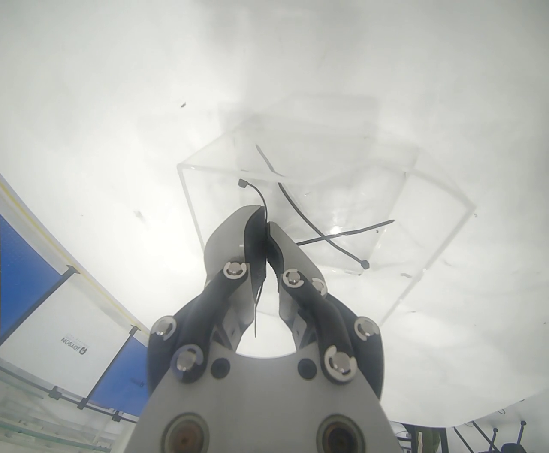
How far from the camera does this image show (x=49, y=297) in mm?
2178

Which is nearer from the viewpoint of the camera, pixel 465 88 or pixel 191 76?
pixel 465 88

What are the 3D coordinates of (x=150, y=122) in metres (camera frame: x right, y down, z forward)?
(-0.067, -0.059, 0.115)

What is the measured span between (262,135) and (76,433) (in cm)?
471.1

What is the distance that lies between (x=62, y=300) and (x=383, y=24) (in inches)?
137.92

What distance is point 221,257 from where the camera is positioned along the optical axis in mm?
99

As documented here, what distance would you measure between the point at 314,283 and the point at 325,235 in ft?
0.168

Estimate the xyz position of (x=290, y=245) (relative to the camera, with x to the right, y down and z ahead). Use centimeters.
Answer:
(1.3, 1.0, 11.0)

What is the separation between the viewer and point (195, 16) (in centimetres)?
7.8

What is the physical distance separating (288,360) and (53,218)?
0.295m

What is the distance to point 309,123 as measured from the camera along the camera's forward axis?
3.71 inches

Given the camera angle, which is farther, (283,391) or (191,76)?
(191,76)

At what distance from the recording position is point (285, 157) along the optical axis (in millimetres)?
108

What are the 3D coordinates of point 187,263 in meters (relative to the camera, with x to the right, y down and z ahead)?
(-0.079, 0.038, 0.204)

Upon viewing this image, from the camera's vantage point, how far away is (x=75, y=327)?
2.432 metres

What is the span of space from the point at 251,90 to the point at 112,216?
173 millimetres

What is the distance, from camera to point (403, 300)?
0.155 metres

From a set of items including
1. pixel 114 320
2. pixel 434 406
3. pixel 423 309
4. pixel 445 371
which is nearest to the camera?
pixel 423 309

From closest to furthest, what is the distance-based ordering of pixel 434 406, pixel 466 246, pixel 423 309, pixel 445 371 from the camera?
pixel 466 246
pixel 423 309
pixel 445 371
pixel 434 406

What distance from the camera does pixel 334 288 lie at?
0.168 m

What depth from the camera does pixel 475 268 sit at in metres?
0.119

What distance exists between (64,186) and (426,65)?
26.3cm

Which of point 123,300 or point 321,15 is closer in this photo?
point 321,15
